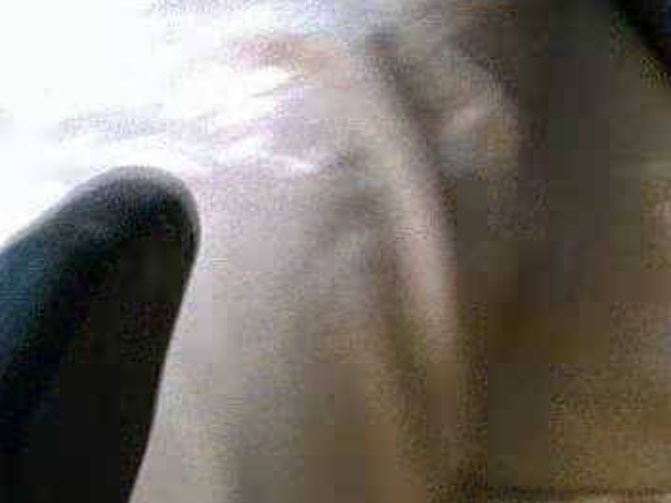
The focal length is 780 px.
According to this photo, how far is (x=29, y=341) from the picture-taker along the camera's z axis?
0.066 meters

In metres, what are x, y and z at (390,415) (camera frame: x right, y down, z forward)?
(0.018, 0.051, 0.244)

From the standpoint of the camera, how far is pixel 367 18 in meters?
0.341

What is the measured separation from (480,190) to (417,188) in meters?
0.032

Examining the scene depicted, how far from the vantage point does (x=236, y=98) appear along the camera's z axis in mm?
308

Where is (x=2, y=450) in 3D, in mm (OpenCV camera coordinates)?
(-25, 15, 62)

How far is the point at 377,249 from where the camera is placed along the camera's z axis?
26.4 centimetres

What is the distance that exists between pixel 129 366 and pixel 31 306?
0.051 feet

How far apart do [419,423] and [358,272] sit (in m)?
0.052

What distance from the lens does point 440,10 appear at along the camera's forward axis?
0.350m

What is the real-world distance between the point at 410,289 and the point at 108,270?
0.629 ft

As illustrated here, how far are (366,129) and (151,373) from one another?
21.2cm

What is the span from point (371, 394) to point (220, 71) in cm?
15.4

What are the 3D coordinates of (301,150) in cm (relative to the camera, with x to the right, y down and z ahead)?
(-1.2, -3.7, 28.6)

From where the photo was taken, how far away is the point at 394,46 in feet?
1.075

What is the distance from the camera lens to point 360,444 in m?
0.236

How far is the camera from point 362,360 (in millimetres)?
245

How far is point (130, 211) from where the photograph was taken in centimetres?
8.6
